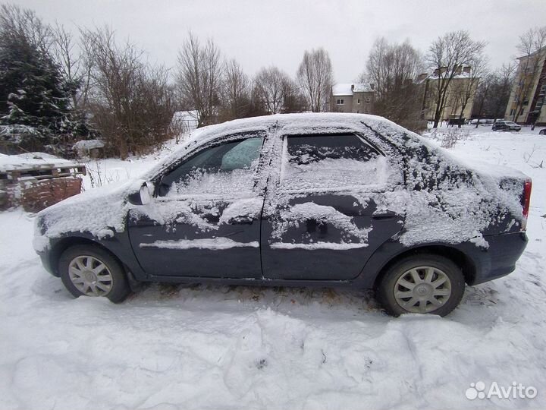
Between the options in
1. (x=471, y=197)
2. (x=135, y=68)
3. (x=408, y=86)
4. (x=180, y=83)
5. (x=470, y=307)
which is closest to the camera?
(x=471, y=197)

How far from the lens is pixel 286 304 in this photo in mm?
2422

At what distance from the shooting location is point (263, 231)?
2078 mm

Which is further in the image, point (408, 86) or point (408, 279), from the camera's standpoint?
point (408, 86)

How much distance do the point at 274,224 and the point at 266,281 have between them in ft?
1.96

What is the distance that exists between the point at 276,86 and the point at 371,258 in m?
42.2

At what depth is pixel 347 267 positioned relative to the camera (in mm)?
2111

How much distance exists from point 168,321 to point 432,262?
2468 millimetres

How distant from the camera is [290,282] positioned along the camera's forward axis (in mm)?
2238

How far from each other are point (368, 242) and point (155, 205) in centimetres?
193

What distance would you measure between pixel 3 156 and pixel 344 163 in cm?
753

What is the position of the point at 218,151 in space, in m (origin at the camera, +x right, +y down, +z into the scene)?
(-0.53, -0.52, 2.29)

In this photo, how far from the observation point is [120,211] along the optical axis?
2.26 meters

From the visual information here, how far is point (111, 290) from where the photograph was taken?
2.49m

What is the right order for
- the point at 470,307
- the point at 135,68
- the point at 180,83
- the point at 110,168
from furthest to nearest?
1. the point at 180,83
2. the point at 135,68
3. the point at 110,168
4. the point at 470,307

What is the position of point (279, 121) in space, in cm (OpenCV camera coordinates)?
(6, -78, 221)

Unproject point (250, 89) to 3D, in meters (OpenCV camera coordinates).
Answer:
(-2.58, -13.23, 27.27)

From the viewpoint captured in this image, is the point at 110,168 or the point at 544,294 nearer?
the point at 544,294

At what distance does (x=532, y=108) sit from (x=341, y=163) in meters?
60.4

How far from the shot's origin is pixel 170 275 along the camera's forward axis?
2387mm

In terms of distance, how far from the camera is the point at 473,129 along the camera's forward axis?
34.8 meters

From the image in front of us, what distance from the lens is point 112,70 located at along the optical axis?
12.7 meters

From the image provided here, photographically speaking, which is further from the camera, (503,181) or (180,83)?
(180,83)
